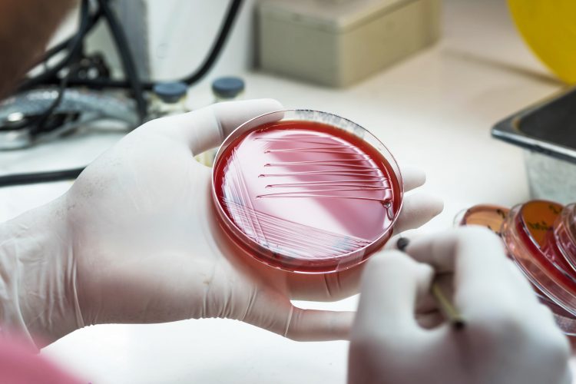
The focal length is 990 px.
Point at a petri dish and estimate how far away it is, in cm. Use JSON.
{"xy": [306, 191], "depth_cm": 47.5}
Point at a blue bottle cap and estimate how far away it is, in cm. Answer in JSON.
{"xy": [170, 91], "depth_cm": 59.0}
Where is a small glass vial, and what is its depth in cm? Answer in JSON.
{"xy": [222, 95], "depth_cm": 60.3}
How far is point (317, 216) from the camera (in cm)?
46.4
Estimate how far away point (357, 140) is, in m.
0.493
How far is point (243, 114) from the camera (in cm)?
49.5
